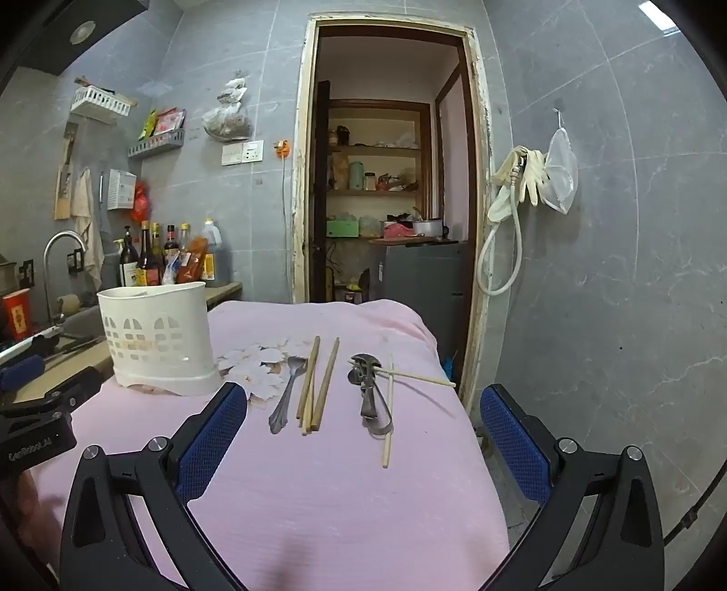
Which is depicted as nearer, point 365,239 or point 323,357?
point 323,357

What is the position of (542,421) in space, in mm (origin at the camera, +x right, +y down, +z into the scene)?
(616, 398, 736)

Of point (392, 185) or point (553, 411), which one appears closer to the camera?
point (553, 411)

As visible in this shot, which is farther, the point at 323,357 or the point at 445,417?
the point at 323,357

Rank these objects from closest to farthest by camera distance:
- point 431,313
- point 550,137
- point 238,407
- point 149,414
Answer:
point 238,407
point 149,414
point 550,137
point 431,313

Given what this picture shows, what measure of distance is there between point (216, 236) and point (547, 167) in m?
1.113

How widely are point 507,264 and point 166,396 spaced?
1.144m

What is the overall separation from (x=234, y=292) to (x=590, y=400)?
4.109 ft

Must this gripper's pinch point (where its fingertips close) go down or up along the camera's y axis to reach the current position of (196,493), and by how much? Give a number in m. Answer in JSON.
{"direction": "down", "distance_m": 0.018}

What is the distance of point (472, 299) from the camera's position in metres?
1.109

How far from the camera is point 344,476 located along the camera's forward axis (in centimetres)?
19.2

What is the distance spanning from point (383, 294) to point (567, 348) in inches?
36.78

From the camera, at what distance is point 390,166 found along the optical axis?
2188mm

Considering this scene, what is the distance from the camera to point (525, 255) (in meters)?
0.908

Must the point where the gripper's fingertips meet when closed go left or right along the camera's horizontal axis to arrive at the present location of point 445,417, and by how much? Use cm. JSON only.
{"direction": "right", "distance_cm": 8.6}

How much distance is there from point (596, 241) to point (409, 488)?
29.48 inches

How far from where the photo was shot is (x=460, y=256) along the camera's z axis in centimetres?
140.4

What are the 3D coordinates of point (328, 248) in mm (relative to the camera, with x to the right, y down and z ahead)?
(-271, -456, 2303)

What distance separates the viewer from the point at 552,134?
624 millimetres

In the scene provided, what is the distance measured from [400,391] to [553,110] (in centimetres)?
97.2

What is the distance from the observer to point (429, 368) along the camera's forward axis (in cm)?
36.5

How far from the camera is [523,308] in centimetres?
92.9

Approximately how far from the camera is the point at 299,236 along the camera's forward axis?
0.988 metres

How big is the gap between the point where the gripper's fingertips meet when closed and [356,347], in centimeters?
31.8

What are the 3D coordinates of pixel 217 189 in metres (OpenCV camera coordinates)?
(-0.555, -0.442, 0.918)

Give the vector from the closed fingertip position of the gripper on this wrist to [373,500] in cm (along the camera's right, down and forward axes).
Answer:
(0.9, 10.8, 3.9)

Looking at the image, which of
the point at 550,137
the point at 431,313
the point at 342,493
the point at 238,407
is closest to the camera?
the point at 238,407
